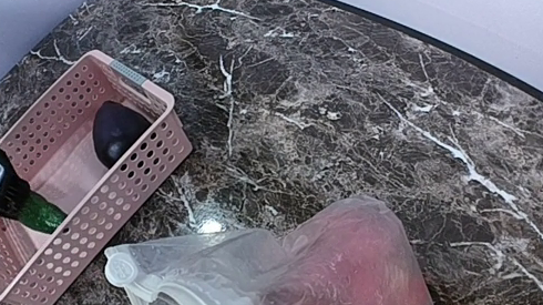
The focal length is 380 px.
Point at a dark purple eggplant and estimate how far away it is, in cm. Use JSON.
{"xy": [120, 126], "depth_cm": 40.5}
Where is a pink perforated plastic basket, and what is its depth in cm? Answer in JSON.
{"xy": [28, 266], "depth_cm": 32.7}
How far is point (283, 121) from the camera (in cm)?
43.7
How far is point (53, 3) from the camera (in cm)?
75.0
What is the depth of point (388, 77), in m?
0.429
